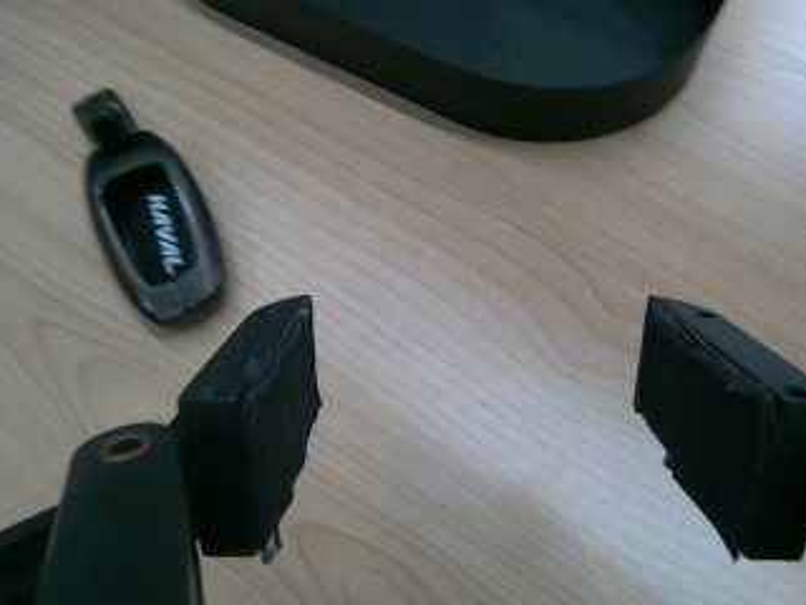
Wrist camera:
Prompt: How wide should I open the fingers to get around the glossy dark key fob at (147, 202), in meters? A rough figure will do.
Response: 0.04 meters

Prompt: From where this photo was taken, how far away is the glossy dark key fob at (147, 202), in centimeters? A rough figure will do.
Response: 21 centimeters

